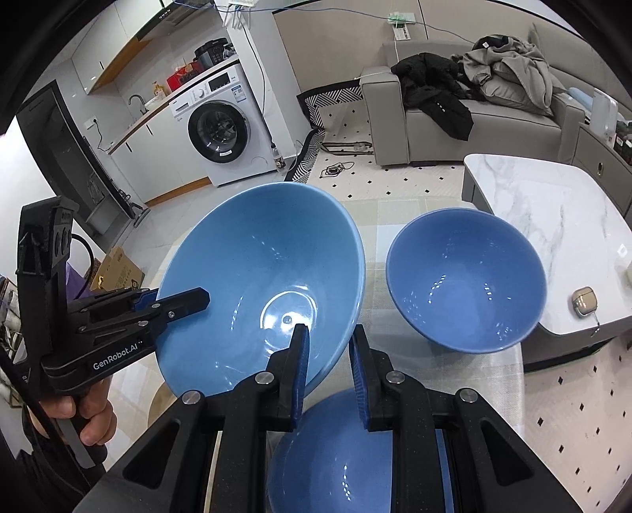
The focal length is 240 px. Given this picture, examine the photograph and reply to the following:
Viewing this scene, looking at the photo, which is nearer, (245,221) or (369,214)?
(245,221)

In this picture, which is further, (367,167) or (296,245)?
(367,167)

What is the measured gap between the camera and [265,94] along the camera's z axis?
4.140 feet

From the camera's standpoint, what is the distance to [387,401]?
0.072 metres

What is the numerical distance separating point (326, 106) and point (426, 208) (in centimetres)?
191.5

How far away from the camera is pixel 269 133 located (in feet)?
5.050

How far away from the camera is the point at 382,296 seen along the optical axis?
1.083ft

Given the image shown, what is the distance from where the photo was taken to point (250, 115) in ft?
4.472

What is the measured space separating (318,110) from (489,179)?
1.792 meters

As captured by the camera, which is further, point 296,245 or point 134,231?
point 134,231

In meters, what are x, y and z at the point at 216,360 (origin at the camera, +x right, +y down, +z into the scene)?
(-0.093, 0.075, 0.179)

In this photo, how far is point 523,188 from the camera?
0.506 metres

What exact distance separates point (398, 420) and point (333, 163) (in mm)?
1724

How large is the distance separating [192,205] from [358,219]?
6.622ft

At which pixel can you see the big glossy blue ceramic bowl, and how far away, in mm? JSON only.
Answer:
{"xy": [260, 284], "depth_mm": 233}

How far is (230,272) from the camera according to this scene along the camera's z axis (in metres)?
0.228

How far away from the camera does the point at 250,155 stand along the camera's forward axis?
1.653 m

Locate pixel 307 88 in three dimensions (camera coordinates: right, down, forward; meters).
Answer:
(-0.177, -1.612, 1.683)
